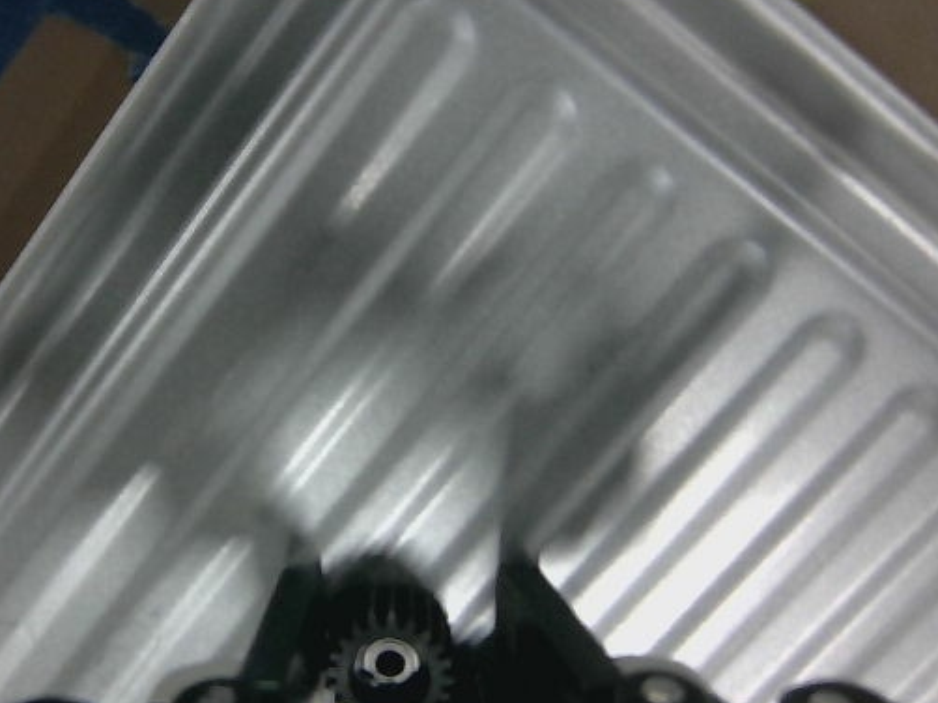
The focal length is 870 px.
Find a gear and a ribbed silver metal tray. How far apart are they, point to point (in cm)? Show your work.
Gear: at (387, 670), depth ≈ 14.0 cm
Ribbed silver metal tray: at (490, 219), depth ≈ 13.7 cm
Gap across the image ≈ 7.4 cm
Depth gap = 14.0 - 13.7 = 0.3 cm
Total distance = √(gap across the image² + depth gap²) = √(7.4² + 0.3²) = 7.4 cm
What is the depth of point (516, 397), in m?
0.143
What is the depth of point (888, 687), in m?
0.154
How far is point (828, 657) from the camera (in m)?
0.153
